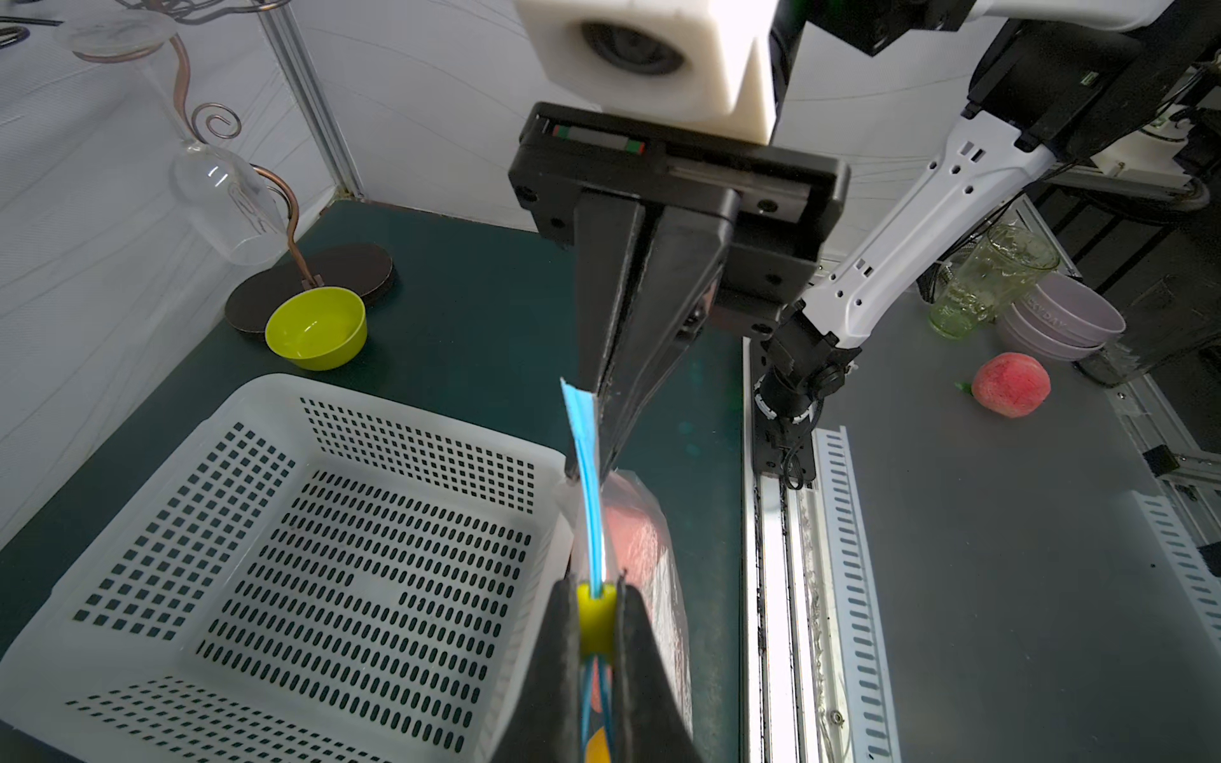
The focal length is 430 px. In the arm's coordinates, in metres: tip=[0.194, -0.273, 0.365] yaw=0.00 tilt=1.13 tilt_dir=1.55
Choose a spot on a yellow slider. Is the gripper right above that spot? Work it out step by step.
Yellow slider: at (594, 622)
Where the gripper would land: (587, 693)
Error right in the image ≈ -0.002 m
Error up in the image ≈ -0.004 m
Image right, in the arm's axes = (cos(yaw), sin(yaw)) = (cos(0.00), sin(0.00)) = (1.000, 0.000)
Image up, in the arm's axes = (-sin(yaw), cos(yaw)) = (0.000, 1.000)
Move = error right × image right + error up × image up = -0.002 × (1.000, 0.000) + (-0.004) × (0.000, 1.000) = (-0.002, -0.004) m
Goal = tip + move = (0.194, -0.273) + (-0.002, -0.004) = (0.192, -0.277) m
Length of the move = √((-0.002)² + (-0.004)²) = 0.004 m
Lined up (within 0.02 m)? 0.004 < 0.02, so yes
